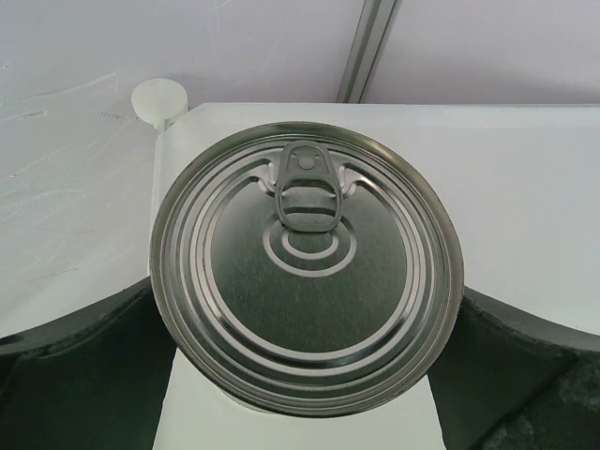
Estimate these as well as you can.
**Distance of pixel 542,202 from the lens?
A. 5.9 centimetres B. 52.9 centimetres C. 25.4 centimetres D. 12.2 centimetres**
C

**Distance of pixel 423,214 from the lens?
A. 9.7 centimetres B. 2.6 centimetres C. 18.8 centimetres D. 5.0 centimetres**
A

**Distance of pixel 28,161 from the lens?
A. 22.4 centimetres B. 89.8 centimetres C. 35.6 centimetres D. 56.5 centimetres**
A

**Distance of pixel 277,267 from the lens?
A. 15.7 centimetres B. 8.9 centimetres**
B

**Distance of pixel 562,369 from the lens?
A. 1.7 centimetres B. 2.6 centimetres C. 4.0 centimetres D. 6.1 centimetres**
D

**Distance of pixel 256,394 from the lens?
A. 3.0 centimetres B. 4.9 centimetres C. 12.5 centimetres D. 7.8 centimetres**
D

